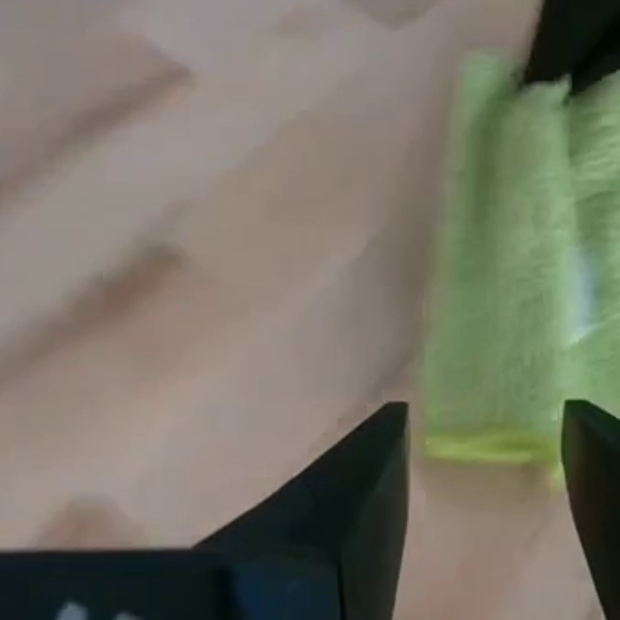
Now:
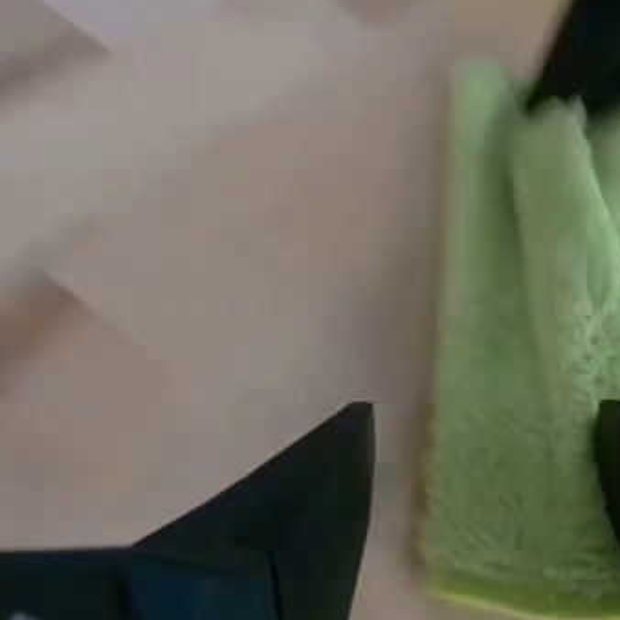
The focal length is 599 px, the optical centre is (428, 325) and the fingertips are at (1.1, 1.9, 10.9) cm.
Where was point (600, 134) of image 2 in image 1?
[578, 106]
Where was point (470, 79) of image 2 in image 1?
[469, 70]
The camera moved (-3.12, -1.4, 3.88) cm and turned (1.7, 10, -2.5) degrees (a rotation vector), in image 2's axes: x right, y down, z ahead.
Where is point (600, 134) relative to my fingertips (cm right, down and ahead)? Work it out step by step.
In image 1: (578, 106)
Lens distortion: small
Corrected for the turn = (578, 106) rotated by (-1.7, -10, 2.5) degrees = (478, 136)
Parallax in x = 478 - 600 = -122 px
Pixels from centre = 478 - 428 = 50 px
Depth = (focal length * move right - pixels from centre * move ahead) / parallax = (599 * (-3.12) - 50 * 3.88) / (-122) = (-1868.88 - 194) / (-122) = -2062.88 / (-122) = 16.9 cm
Right of the camera = (x - centre x) * depth / focal length = (600 - 428) * 16.9 / 599 = 4.9 cm
Down from the camera = (y - centre y) * depth / focal length = (134 - 325) * 16.9 / 599 = -5.4 cm
Offset = (right, down, depth) - fingertips = (4.9, -5.4, 16.9) - (1.1, 1.9, 10.9) = (3.8, -7.3, 6.0) cm
Would closing now pinch that exact spot? no
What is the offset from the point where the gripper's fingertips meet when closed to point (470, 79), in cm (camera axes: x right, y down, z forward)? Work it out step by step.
In image 1: (469, 70)
Lens distortion: small
Corrected for the turn = (469, 70) rotated by (-1.7, -10, 2.5) degrees = (375, 90)
Parallax in x = 375 - 470 = -95 px
Pixels from centre = 375 - 428 = -53 px
Depth = (focal length * move right - pixels from centre * move ahead) / parallax = (599 * (-3.12) - (-53) * 3.88) / (-95) = (-1868.88 - (-205.64)) / (-95) = -1663.24 / (-95) = 17.5 cm
Right of the camera = (x - centre x) * depth / focal length = (470 - 428) * 17.5 / 599 = 1.2 cm
Down from the camera = (y - centre y) * depth / focal length = (79 - 325) * 17.5 / 599 = -7.2 cm
Offset = (right, down, depth) - fingertips = (1.2, -7.2, 17.5) - (1.1, 1.9, 10.9) = (0.1, -9.1, 6.6) cm
Would closing now pinch that exact spot? no
